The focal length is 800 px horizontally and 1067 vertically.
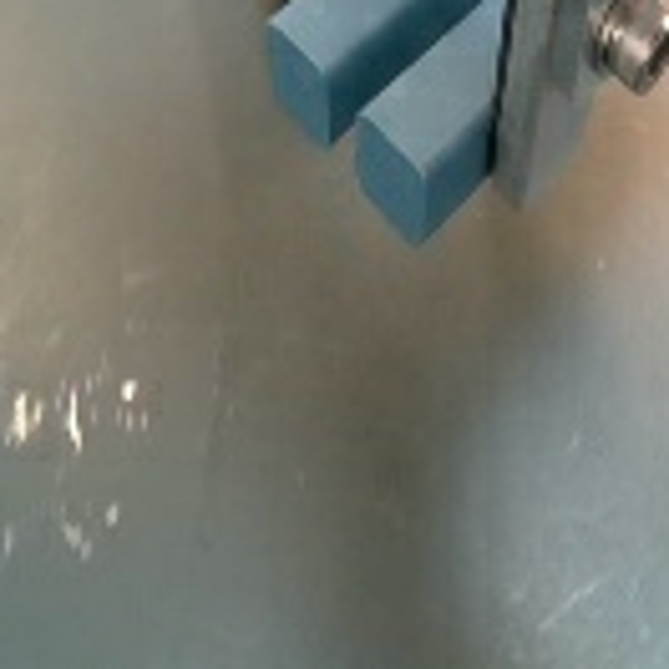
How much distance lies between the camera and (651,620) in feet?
0.647

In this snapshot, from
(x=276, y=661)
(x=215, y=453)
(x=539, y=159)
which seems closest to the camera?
(x=539, y=159)

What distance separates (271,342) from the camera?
23.5 cm

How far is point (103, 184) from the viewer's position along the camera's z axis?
26.2cm

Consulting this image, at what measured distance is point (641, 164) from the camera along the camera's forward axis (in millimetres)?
251

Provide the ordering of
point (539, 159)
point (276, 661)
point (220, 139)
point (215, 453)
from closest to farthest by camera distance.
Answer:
point (539, 159) < point (276, 661) < point (215, 453) < point (220, 139)

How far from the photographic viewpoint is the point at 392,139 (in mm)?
129

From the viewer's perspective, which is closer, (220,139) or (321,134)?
(321,134)

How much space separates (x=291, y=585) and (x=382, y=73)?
4.24 inches

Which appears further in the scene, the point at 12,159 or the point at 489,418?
the point at 12,159

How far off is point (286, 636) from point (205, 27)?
0.167 meters

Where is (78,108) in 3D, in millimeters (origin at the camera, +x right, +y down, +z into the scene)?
(-88, -59, 275)

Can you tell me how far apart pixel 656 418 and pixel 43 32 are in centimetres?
23.3

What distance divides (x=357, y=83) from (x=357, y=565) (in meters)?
0.104

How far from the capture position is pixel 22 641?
208mm

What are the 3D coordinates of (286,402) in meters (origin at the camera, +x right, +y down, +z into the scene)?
(-0.013, 0.014, 0.227)

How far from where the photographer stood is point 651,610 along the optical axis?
19.8 centimetres

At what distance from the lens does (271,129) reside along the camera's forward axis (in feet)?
0.875

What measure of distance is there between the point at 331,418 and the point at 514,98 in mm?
115

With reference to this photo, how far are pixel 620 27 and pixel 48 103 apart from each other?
0.223m

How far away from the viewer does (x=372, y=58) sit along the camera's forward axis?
139 millimetres

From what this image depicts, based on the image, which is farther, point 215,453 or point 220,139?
point 220,139

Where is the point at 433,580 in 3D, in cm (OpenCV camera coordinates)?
(2.5, 4.6, 20.5)
